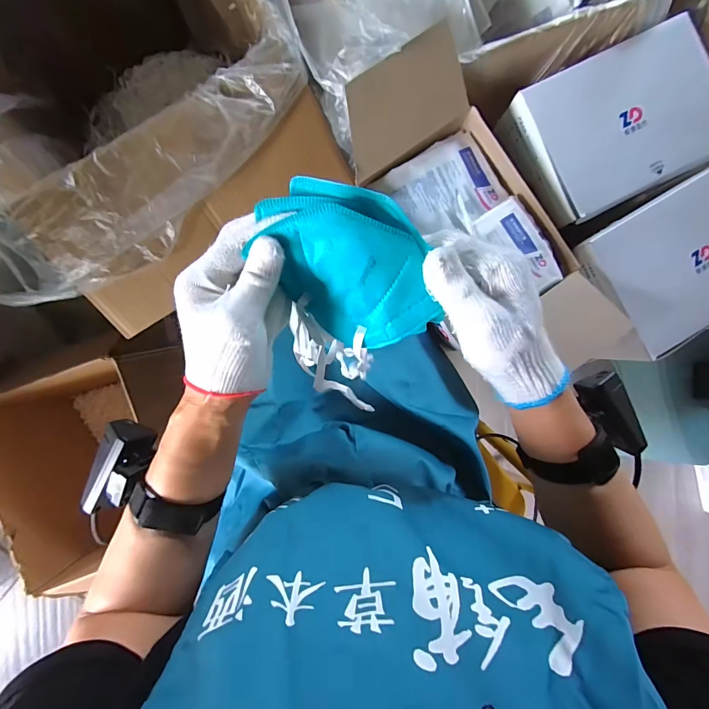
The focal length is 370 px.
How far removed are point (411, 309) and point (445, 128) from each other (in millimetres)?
378

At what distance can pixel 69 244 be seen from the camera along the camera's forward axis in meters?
0.460

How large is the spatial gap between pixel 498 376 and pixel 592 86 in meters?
0.506

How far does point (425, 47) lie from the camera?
1.435 feet

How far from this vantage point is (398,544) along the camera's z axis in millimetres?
240

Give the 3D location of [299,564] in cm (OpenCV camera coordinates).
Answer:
(-3.4, 13.4, 23.1)

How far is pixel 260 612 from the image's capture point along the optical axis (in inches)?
7.85

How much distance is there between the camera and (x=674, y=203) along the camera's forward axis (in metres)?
0.492

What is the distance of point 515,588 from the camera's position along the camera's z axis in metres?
0.216

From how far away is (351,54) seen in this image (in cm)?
42.5

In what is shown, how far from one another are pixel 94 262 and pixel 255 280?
0.357 meters

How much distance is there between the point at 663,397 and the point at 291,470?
0.814 meters

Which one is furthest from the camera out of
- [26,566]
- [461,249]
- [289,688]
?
[26,566]

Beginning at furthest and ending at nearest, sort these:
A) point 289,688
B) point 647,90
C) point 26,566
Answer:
point 26,566, point 647,90, point 289,688

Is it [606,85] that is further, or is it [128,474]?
[606,85]

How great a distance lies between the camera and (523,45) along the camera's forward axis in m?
0.476

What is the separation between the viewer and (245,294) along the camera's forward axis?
0.238 metres

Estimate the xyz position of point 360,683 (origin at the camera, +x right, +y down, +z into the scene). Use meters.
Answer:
(0.003, 0.154, 0.167)

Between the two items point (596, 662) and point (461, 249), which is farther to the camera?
point (461, 249)

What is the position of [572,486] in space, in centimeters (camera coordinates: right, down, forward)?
(18.0, 10.9, 29.3)

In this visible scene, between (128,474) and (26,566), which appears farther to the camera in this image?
(26,566)

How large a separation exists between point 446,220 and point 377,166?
0.120 metres

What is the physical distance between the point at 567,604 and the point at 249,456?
312mm
